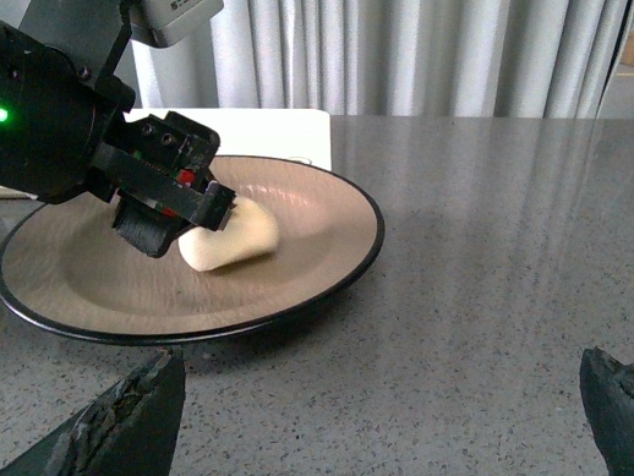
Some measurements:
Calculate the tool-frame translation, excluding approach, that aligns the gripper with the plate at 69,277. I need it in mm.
Left by 154mm and down by 76mm.
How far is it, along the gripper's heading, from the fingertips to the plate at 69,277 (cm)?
15.0cm.
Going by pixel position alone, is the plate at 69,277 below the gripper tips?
No.
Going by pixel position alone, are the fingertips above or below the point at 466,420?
Above.
